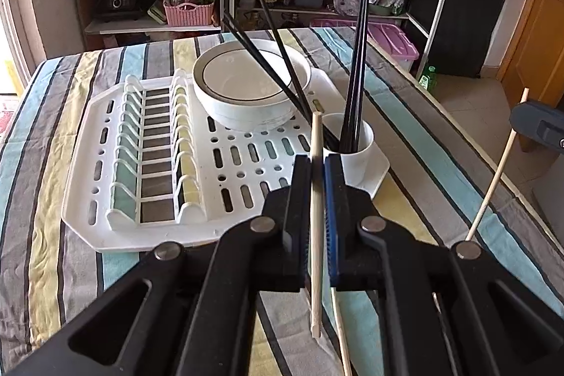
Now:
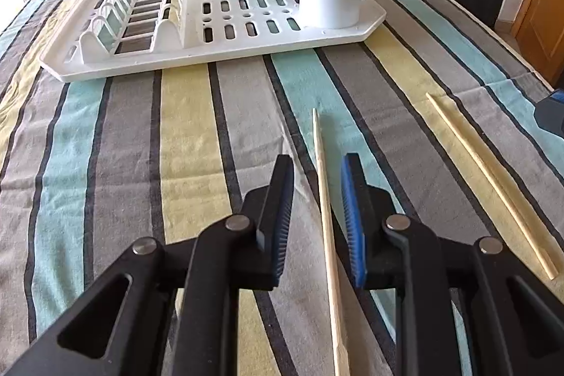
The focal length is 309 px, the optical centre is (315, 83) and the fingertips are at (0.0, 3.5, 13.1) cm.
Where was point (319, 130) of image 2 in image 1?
[338, 302]
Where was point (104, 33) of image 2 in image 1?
[121, 195]
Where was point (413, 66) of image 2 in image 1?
[412, 219]
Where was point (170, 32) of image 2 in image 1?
[193, 211]
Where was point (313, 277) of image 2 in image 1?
out of view
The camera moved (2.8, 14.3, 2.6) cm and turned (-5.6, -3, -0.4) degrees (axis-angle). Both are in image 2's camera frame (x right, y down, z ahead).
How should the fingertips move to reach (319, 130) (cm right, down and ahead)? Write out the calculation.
Match in image 1: (338, 302)
Lens distortion: too large to triangulate
Depth by eye ≈ 22.1 cm
Right of the camera = (x - centre x) × depth / focal length = (319 - 315) × 22.1 / 309 = 0.3 cm
Down from the camera = (y - centre y) × depth / focal length = (130 - 83) × 22.1 / 309 = 3.4 cm
Offset = (right, down, depth) - fingertips = (0.3, 3.4, 22.1) - (0.0, 3.5, 13.1) = (0.3, -0.1, 9.0) cm
Would closing now pinch that exact spot? no
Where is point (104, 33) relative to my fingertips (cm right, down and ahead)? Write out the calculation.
Match in image 1: (121, 195)
Lens distortion: too large to triangulate
Depth by eye ≈ 26.1 cm
Right of the camera ≈ -21.8 cm
Down from the camera ≈ -5.2 cm
Offset = (right, down, depth) - fingertips = (-21.8, -5.2, 26.1) - (0.0, 3.5, 13.1) = (-21.8, -8.7, 13.0) cm
Would closing now pinch that exact spot? no
